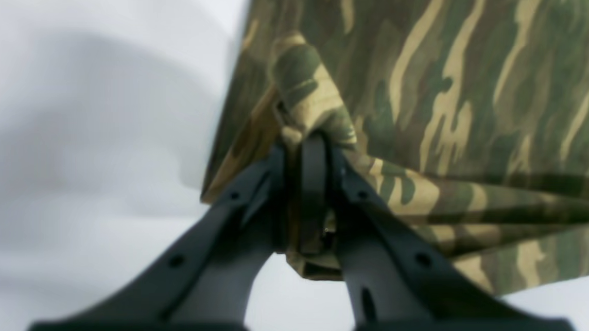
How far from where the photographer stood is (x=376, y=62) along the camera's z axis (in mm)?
162

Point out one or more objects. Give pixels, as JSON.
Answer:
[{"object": "shirt", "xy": [308, 99]}]

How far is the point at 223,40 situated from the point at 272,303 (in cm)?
17.9

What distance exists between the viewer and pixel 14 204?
176 mm

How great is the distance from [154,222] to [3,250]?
9.6 cm

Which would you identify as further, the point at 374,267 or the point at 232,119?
the point at 232,119

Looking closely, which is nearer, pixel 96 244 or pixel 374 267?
pixel 374 267

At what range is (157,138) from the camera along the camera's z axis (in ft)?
0.58

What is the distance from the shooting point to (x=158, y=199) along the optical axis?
7.21 inches

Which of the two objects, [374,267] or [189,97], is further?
[189,97]

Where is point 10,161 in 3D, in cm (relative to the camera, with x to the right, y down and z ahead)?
(-17.1, -0.2, 17.1)

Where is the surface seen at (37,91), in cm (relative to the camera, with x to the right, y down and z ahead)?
(-15.0, -4.3, 16.6)

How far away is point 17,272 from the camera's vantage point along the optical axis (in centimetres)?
18.4

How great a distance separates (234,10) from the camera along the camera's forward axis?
0.17 m

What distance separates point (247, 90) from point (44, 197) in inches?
5.65

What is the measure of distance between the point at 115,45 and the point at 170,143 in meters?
0.06

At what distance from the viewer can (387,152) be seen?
0.17 meters

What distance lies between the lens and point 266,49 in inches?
6.69
